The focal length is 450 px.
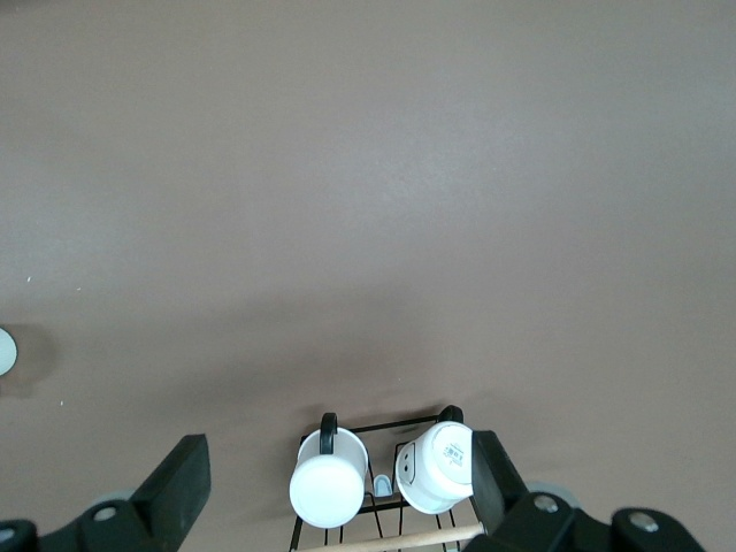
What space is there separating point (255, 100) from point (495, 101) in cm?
32.5

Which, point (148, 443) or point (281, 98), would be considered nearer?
point (281, 98)

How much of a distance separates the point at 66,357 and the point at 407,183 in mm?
548

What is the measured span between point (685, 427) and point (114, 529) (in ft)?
2.621

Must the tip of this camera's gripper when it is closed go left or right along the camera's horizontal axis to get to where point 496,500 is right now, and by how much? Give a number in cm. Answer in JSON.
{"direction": "right", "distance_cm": 4.5}

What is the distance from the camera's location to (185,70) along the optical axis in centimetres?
59.3

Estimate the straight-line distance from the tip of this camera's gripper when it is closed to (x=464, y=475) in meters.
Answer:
0.393

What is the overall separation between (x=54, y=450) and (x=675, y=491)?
94.1 centimetres

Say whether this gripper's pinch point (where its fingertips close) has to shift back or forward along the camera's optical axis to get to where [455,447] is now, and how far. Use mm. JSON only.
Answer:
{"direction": "forward", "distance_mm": 353}

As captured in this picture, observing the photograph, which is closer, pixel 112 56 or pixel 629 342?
pixel 112 56

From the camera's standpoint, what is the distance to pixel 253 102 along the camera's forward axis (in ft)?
1.967

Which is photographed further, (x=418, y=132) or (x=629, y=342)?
(x=629, y=342)

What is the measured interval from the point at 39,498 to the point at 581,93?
38.56 inches

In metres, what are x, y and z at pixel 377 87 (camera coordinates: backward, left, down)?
(-0.600, -0.010, -0.257)

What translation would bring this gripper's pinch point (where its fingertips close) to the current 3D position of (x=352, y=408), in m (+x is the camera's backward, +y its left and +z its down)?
(-0.490, 0.016, 0.133)

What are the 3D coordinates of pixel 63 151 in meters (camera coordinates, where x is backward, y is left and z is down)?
(-0.602, 0.419, -0.173)

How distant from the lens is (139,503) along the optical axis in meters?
0.113

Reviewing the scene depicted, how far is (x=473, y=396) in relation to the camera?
0.654 m

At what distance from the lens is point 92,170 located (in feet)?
1.988

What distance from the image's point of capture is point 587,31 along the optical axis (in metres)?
0.596

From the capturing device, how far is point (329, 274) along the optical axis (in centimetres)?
62.9

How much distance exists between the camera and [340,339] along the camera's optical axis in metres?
0.641

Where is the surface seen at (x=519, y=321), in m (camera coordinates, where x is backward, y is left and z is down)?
(-0.642, -0.215, 0.063)

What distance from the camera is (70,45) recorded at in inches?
23.06

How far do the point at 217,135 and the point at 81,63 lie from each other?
0.202 meters
